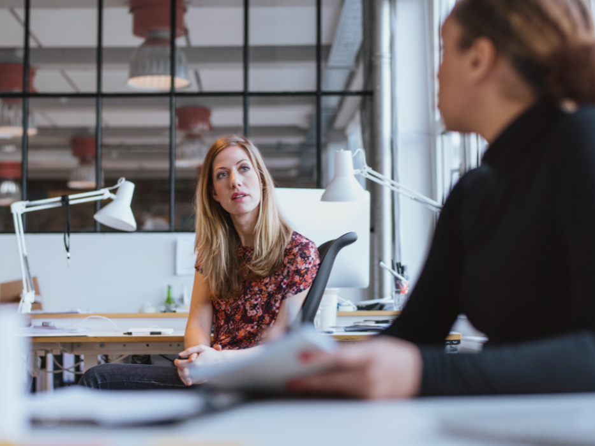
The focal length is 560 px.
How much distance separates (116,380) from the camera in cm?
188

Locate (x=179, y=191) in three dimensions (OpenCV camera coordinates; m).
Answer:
(-1.17, -0.31, 5.52)

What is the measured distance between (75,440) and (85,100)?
18.6 feet

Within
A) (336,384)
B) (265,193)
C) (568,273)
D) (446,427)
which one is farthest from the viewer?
(265,193)

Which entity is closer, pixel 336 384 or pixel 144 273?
pixel 336 384

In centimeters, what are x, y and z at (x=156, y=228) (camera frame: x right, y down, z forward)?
(-137, 6, 540)

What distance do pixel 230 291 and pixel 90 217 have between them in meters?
3.74

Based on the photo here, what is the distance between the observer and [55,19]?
223 inches

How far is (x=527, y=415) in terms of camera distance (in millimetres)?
575

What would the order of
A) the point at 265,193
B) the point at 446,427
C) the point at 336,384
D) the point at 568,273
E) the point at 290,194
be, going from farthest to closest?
the point at 290,194, the point at 265,193, the point at 568,273, the point at 336,384, the point at 446,427

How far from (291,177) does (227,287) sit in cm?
353

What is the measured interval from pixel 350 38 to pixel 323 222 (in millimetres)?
3587

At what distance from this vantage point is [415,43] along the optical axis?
5395 millimetres

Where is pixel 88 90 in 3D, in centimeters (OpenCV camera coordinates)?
(-211, -133, 561)

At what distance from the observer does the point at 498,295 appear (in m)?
0.88

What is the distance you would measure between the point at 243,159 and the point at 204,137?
3.48 metres

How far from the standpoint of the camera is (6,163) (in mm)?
5638

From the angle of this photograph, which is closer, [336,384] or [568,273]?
[336,384]

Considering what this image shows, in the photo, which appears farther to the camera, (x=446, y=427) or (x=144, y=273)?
(x=144, y=273)

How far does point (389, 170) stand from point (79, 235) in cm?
298

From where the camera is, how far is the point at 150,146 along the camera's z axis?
5.78 m

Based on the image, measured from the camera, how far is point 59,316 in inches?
122

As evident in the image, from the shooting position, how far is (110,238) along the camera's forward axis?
5.25 m
